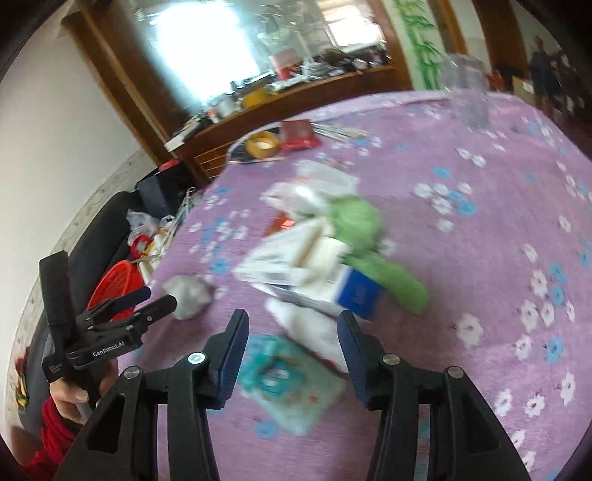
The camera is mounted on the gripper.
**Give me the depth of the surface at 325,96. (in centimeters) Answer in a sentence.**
In this image, the depth of the surface at 325,96 is roughly 64.9 centimeters.

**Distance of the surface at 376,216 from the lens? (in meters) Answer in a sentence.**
The z-distance from the camera to the surface at 376,216 is 0.190 meters.

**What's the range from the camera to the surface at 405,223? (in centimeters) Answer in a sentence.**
From where the picture was taken, the surface at 405,223 is about 22.1 centimeters away.

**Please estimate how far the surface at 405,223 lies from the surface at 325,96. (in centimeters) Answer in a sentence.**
The surface at 325,96 lies at a distance from the surface at 405,223 of about 67.8 centimeters.

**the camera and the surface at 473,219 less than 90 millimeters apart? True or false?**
false

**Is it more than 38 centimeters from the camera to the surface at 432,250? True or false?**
false

